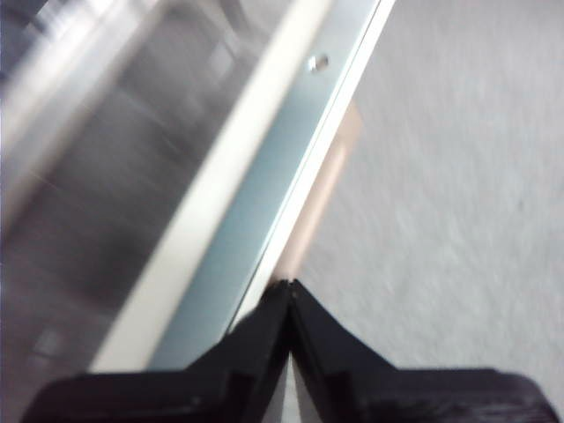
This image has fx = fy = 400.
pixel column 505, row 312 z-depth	24.3 centimeters
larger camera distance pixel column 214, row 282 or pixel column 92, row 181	pixel column 92, row 181
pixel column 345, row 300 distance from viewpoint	23.6 centimeters
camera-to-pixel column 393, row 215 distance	25.3 centimeters
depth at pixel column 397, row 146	26.6 centimeters
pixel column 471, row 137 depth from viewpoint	27.2 centimeters
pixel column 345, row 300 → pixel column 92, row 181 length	16.6 centimeters
